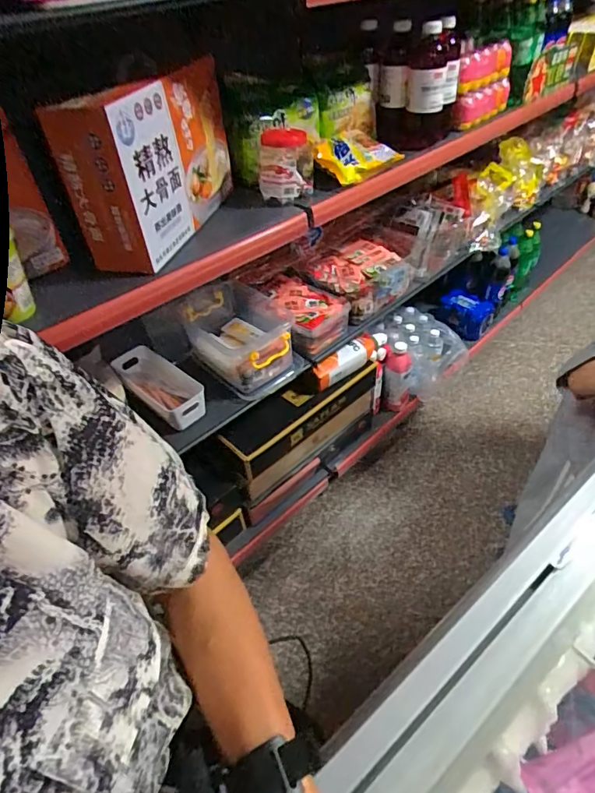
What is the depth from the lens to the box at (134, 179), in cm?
78.5
